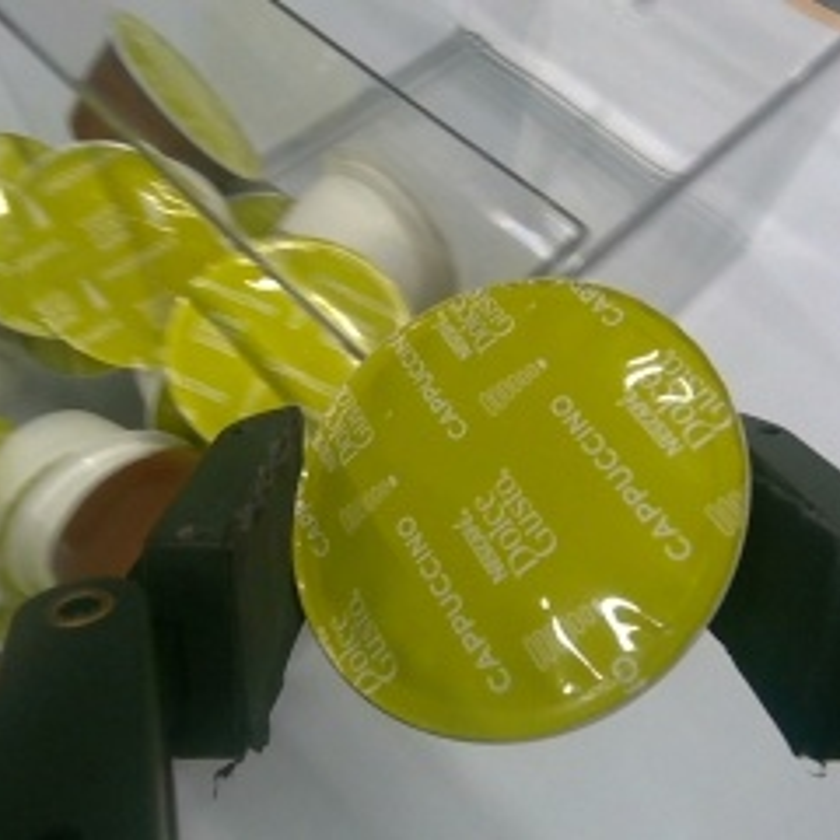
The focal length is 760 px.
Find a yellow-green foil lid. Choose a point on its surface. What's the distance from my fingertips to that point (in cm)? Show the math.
Where the fingertips would meet: at (489, 463), depth ≈ 11.2 cm
Yellow-green foil lid: at (526, 498), depth ≈ 7.9 cm
Ahead = object depth − fingertip depth = 7.9 − 11.2 = -3.3 cm
Right of the fingertips ≈ 0.1 cm
Down from the fingertips ≈ 0.2 cm
Distance = √(ahead² + right² + down²) = √((-3.3)² + 0.1² + 0.2²) = 3.3 cm
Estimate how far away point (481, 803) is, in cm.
20.2
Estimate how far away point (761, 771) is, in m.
0.21
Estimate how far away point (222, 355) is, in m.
0.16
